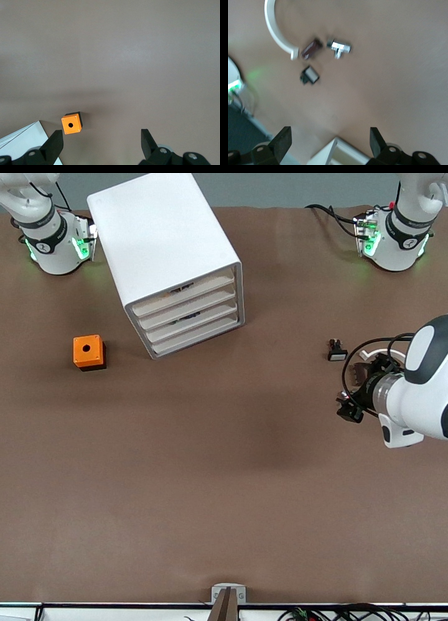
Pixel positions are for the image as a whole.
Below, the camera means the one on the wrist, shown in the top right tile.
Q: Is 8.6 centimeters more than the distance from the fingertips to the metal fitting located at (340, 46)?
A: No
